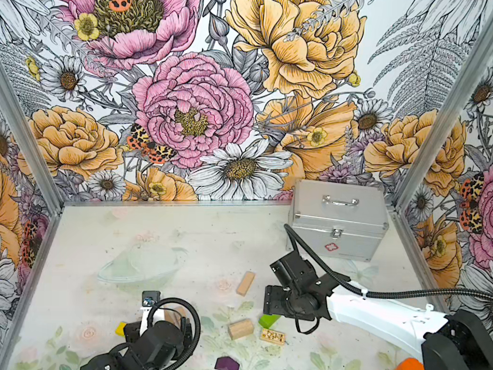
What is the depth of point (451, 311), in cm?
102.3
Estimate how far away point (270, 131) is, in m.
1.06
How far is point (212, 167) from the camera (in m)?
1.16
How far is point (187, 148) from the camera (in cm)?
111.2
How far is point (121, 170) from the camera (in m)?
1.18
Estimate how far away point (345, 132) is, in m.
1.07
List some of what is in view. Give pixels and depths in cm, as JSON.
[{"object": "purple wood block", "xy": [228, 365], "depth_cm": 87.7}, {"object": "wide plain wood block", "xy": [238, 327], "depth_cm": 92.0}]
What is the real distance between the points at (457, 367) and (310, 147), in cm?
79.0
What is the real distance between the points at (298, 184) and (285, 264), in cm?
41.7
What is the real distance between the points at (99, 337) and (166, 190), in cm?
53.8
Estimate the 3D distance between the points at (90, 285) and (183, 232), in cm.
32.2
